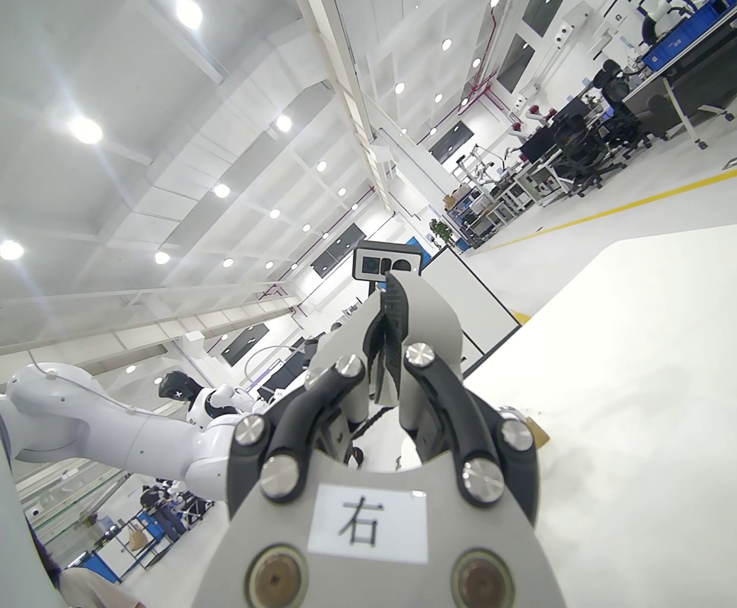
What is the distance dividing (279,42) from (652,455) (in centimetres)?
455.5

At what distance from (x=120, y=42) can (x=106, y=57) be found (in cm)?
20.9

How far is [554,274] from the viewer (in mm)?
2392

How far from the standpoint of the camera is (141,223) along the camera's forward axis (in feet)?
12.105

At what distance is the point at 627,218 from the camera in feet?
6.747

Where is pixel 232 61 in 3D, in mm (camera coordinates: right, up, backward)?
(-1645, 2757, -3214)

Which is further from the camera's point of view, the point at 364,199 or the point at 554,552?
the point at 364,199

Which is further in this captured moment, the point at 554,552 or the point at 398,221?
the point at 398,221

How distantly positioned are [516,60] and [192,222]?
7.662 meters

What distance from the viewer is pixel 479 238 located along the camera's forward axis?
19.290ft

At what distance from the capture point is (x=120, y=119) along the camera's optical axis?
9.635ft

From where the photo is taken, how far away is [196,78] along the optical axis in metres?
3.130

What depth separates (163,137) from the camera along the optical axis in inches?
133.33

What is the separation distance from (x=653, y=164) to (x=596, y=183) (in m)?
1.127

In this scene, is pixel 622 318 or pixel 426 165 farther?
pixel 426 165

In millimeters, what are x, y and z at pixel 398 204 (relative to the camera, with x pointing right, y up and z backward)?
(743, 1992, -6579)

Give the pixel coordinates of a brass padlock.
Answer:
[540,434]

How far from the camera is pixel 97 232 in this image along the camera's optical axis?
3542 millimetres
